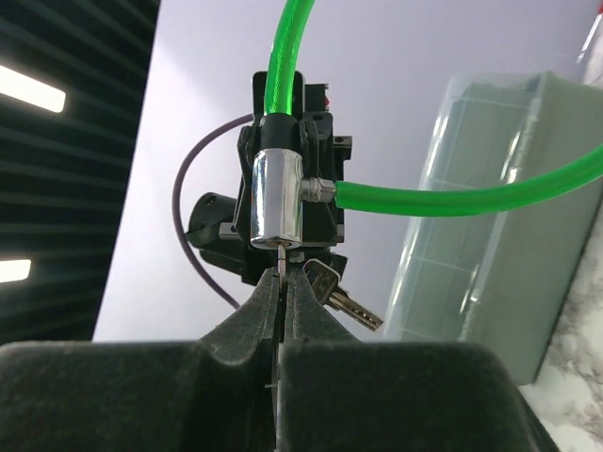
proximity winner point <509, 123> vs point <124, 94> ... point <509, 123>
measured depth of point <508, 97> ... 460 mm
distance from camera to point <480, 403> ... 30 mm
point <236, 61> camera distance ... 858 mm
